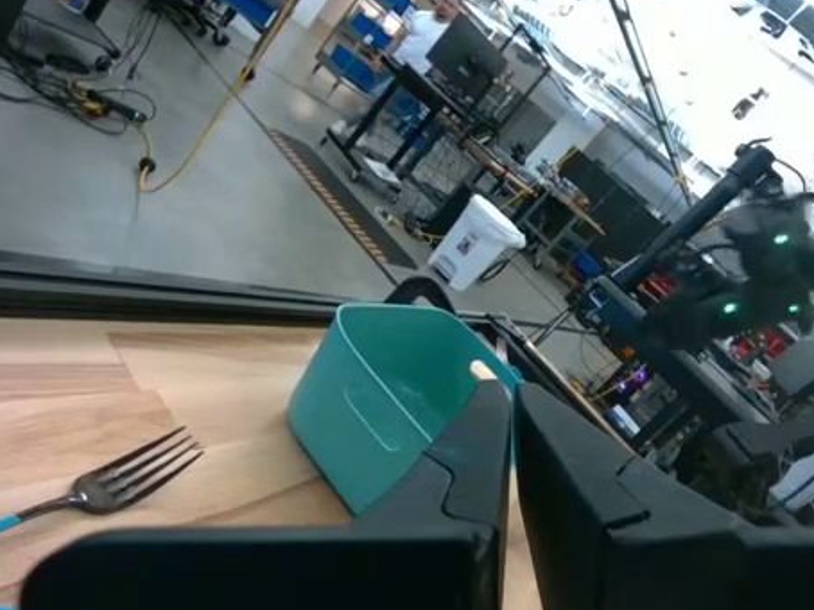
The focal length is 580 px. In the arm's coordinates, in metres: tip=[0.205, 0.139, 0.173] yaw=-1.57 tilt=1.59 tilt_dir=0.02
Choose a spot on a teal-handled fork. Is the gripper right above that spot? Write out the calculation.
Teal-handled fork: pixel (79, 499)
Spot straight below the gripper: below the image
Offset right in the image ≈ -0.067 m
Offset up in the image ≈ 0.103 m
Image right, in the arm's axes = (cos(yaw), sin(yaw)) = (cos(-1.57), sin(-1.57)) = (0.001, -1.000)
Image up, in the arm's axes = (-sin(yaw), cos(yaw)) = (1.000, 0.001)
Move = offset right × image right + offset up × image up = -0.067 × (0.001, -1.000) + 0.103 × (1.000, 0.001) = (0.103, 0.067) m
Target = tip + move = (0.205, 0.139) + (0.103, 0.067) = (0.308, 0.206) m
Distance to move = √(0.103² + 0.067²) = 0.123 m
Lined up (within 0.02 m)? 0.123 ≥ 0.02, so no
